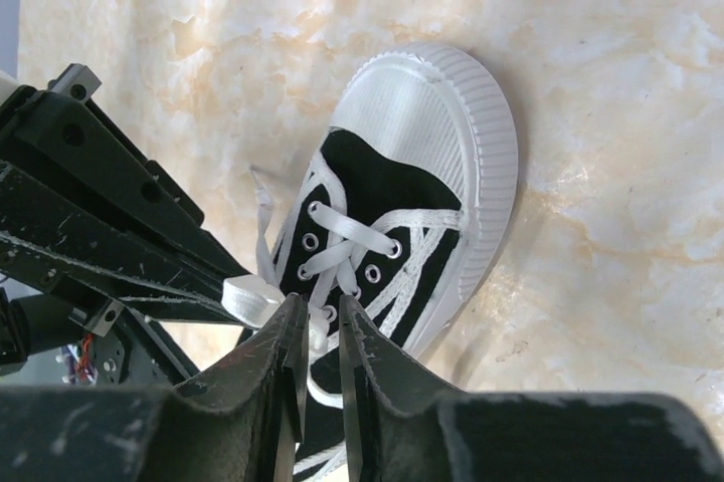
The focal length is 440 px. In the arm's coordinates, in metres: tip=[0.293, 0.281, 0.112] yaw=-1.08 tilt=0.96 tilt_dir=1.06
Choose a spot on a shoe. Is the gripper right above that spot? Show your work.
Shoe: at (392, 233)
Where the gripper would land: (396, 280)
Offset right in the picture ≈ -0.003 m
Offset up in the picture ≈ 0.021 m
Picture right, in the arm's axes = (cos(yaw), sin(yaw)) = (cos(-1.08), sin(-1.08)) = (0.471, -0.882)
Picture up, in the arm's axes = (-sin(yaw), cos(yaw)) = (0.882, 0.471)
Move = offset right × picture right + offset up × picture up = -0.003 × (0.471, -0.882) + 0.021 × (0.882, 0.471) = (0.017, 0.013) m
Goal = tip + move = (0.293, 0.281) + (0.017, 0.013) = (0.310, 0.294) m
Length of the move = √(0.017² + 0.013²) = 0.021 m
Lined up (within 0.02 m)? 0.021 ≥ 0.02, so no
